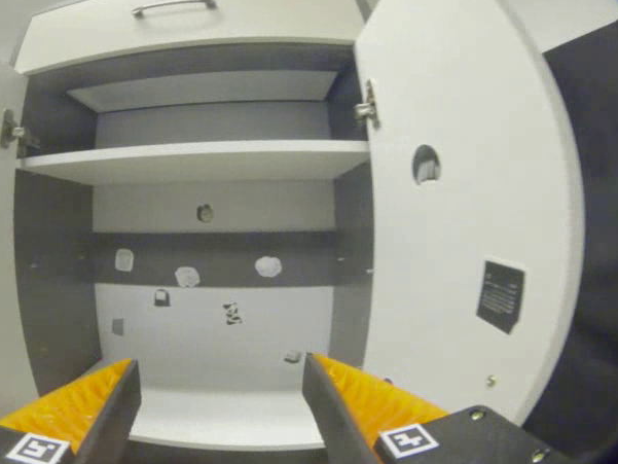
**Question:** Checking: how far is pixel (138, 224) from pixel (328, 317) in cm? Tell me briefly.
**Answer:** About 45.4 centimeters.

**Question:** Depth to pixel (57, 329), please. Give it in cm. Tell me briefly.
**Answer:** 42.0 centimeters from the camera.

**Question:** From the camera's viewpoint, is pixel (138, 224) closer in than pixel (124, 173)? Yes or no?
**Answer:** No.

